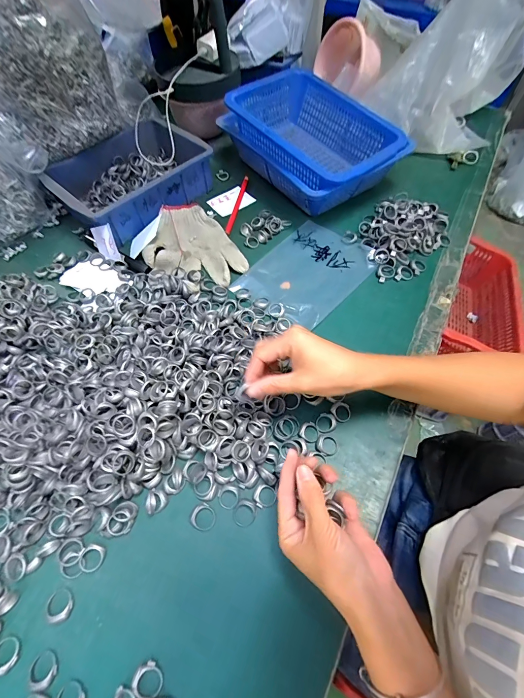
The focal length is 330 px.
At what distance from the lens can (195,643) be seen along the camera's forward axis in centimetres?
28.4

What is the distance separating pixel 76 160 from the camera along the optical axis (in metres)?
0.57

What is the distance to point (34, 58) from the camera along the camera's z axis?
46.5 cm

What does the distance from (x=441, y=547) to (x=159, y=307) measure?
44.6cm

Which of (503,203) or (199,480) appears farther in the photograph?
(503,203)

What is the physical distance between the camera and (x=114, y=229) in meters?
0.52

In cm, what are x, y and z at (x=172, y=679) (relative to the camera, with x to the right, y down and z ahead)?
(-7.4, 27.4, 27.0)

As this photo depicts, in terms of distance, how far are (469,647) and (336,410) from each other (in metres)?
0.21

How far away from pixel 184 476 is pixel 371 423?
21.6 centimetres

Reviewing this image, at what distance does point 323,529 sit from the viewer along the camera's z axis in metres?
0.26

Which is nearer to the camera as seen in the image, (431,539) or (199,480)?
(199,480)

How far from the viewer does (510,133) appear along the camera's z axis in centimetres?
169.9

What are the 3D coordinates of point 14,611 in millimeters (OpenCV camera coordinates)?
(-224, 237, 295)

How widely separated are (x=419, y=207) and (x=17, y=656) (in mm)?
733

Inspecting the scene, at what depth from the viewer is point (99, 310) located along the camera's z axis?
1.499 feet

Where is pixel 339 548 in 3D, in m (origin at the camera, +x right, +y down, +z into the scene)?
(0.059, 0.153, 0.250)

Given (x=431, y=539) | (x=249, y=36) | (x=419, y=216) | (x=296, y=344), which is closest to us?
(x=296, y=344)

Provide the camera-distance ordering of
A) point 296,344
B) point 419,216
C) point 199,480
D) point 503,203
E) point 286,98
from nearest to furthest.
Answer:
point 296,344, point 199,480, point 419,216, point 286,98, point 503,203

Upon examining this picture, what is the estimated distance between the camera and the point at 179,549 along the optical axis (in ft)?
1.04

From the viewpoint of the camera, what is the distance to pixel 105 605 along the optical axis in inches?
11.68

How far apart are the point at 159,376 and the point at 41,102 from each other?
48.2 centimetres

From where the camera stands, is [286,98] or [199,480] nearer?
[199,480]

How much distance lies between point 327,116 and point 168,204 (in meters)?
0.35
